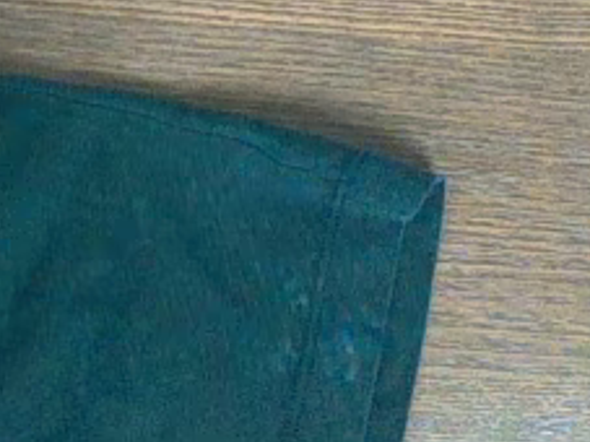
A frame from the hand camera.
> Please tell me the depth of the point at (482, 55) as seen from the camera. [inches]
10.4
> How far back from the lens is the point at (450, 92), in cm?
26.4
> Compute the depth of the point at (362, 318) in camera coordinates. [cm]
25.3
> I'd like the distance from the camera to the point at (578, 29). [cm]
26.6
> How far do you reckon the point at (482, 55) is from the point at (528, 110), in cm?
2.3
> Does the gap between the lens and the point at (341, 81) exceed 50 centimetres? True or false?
False
